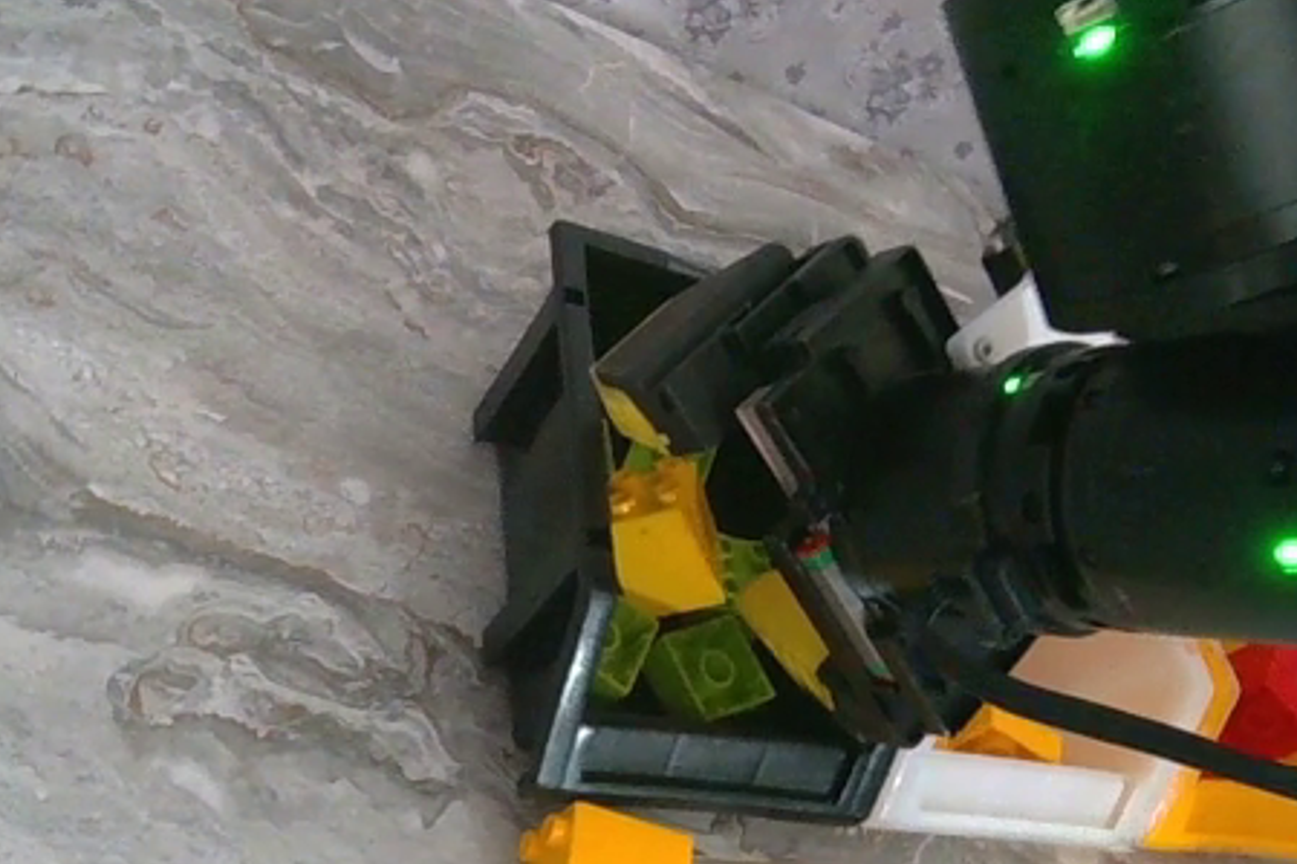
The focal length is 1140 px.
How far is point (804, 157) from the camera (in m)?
0.609
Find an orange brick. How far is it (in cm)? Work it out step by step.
Position in the image: (665, 536)
Opposite edges: (614, 543), (711, 529)
Span in pixels = √((711 − 614)² + (543 − 529)²) = 98 px
True span ≈ 2.8 cm
Depth = focal length × true span ÷ span in pixels = 1140 × 2.8 ÷ 98 = 32.6 cm
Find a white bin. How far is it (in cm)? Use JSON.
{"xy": [1018, 796], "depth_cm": 36.9}
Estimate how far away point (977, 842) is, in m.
0.417
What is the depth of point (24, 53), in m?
0.424
